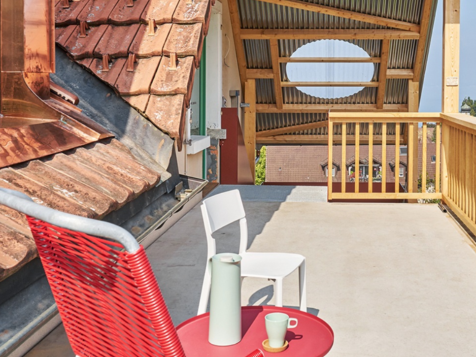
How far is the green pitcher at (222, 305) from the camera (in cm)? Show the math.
Edge pixels: (224, 253), (224, 345)
Physical size: about 30.6 cm
Size in the image = 345 - 253 = 92 px
Focal length: about 610 px
Distance from the camera = focal length * physical size / size in the image = 610 * 30.6 / 92 = 202.9 cm
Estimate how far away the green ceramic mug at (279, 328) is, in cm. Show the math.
Edge pixels: (279, 312), (279, 351)
Physical size: about 12.3 cm
Size in the image = 351 - 312 = 39 px
Distance from the camera = focal length * physical size / size in the image = 610 * 12.3 / 39 = 192.4 cm
